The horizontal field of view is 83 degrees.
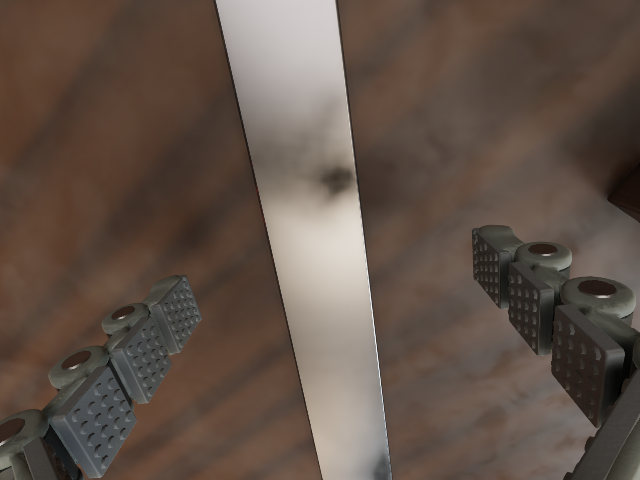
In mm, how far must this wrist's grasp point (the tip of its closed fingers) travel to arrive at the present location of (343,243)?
38

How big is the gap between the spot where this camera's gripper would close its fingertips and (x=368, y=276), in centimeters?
4.8

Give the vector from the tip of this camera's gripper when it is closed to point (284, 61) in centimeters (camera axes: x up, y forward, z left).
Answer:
(9.1, 0.4, 1.8)

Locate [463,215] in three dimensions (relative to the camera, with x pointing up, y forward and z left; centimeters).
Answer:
(1.2, 17.9, -7.1)

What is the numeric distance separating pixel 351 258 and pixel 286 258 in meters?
0.03

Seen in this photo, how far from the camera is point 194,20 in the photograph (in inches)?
5.93

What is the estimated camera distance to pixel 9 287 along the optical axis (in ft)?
0.67

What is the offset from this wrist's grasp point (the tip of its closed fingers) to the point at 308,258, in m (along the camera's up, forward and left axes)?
(0.005, 0.039, 0.009)

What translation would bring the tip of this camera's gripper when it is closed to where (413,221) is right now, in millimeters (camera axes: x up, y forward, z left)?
(24, 32, -44)

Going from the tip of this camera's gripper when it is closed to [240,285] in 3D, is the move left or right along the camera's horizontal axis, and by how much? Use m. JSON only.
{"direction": "left", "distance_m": 0.047}

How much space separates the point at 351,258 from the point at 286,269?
35 millimetres

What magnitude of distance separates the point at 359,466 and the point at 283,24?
0.876 ft

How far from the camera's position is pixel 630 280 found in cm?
18.9

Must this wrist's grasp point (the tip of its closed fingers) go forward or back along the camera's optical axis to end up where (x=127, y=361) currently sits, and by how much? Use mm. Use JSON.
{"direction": "back", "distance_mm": 40}

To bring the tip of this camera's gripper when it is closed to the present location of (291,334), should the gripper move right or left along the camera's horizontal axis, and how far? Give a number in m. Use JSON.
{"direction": "left", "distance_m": 0.020}

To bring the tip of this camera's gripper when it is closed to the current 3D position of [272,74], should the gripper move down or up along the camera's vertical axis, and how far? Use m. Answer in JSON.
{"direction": "up", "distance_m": 0.086}

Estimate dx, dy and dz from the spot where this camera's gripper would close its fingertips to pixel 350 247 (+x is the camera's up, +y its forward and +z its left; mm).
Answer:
(11, 36, -12)

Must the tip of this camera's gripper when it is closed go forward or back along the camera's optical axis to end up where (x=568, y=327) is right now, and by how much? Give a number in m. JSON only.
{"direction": "back", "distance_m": 0.066}

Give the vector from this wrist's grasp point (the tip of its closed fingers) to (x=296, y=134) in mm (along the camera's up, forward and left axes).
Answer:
(63, 15, 14)

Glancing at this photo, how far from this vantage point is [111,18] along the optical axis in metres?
0.15
